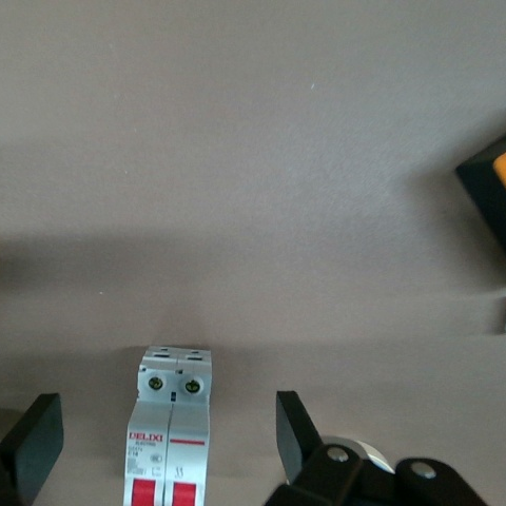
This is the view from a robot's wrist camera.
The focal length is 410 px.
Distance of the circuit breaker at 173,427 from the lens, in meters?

Estimated at 0.183 m.

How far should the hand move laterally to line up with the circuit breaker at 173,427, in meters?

Probably 0.001 m to the right.

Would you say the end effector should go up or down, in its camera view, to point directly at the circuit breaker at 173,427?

Needs to go down.

